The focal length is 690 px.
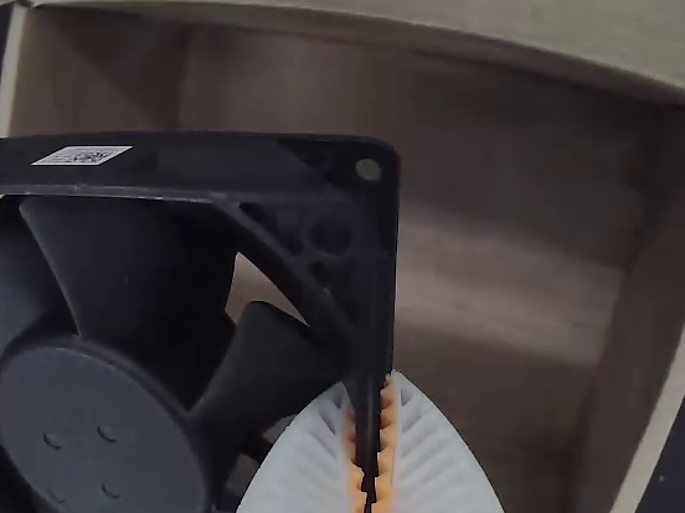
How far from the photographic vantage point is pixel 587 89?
0.635 ft

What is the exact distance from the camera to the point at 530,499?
0.228m

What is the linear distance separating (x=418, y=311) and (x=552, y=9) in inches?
5.32

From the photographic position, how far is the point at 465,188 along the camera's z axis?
0.707ft

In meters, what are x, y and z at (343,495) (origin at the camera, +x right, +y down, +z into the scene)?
(0.000, 0.041, 0.112)

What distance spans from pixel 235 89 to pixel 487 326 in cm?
12.0

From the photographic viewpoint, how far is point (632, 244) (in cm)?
20.1

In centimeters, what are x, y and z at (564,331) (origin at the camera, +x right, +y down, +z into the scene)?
(7.3, 2.4, 21.4)

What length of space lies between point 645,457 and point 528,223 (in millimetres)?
102

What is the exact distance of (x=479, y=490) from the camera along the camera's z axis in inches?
4.29

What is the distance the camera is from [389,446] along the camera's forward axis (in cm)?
11.9

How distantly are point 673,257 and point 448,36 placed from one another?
7.1 cm

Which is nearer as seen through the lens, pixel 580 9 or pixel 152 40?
pixel 580 9

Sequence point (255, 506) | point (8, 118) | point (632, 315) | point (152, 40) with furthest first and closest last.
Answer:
point (152, 40) → point (632, 315) → point (8, 118) → point (255, 506)

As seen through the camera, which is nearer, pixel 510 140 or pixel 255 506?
pixel 255 506

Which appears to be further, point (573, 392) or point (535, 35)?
point (573, 392)

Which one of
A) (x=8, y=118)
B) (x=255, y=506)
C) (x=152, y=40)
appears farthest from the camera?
(x=152, y=40)

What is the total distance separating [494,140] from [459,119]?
0.013m

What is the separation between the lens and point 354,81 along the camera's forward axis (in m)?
0.220

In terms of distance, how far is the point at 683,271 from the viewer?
12.9 cm

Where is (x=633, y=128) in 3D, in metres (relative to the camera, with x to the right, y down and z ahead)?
(0.091, -0.041, 0.194)

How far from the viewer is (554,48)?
0.114m

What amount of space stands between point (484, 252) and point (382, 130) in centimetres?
5.1
